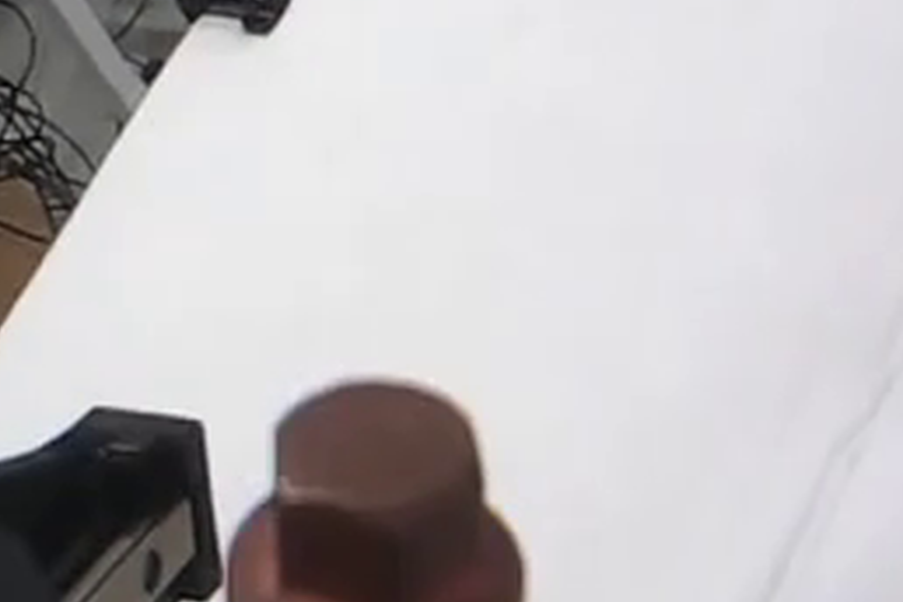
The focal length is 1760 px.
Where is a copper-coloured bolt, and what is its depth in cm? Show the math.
Location: (372, 572)
Edges: (239, 533), (505, 533)
Span in pixels = 505 - 239 = 266 px
True span ≈ 1.8 cm
Distance from the camera = focal length × true span / span in pixels = 1760 × 1.8 / 266 = 11.9 cm
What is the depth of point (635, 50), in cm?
59.9
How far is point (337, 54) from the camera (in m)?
0.685
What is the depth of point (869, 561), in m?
0.440
